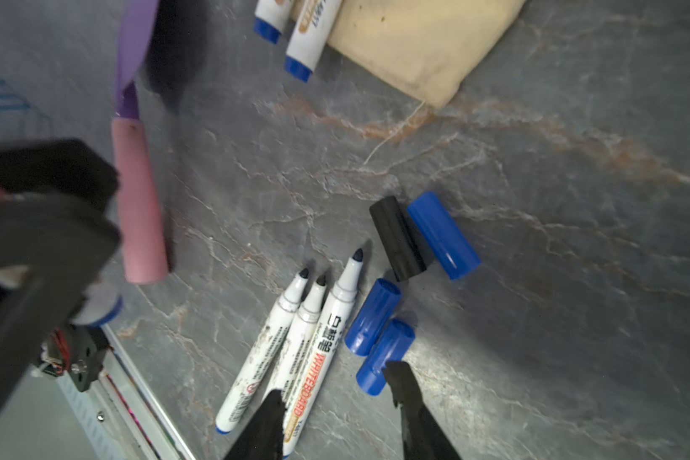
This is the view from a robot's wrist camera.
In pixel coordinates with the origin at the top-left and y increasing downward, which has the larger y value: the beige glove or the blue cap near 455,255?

the blue cap

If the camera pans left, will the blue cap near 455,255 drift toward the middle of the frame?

no

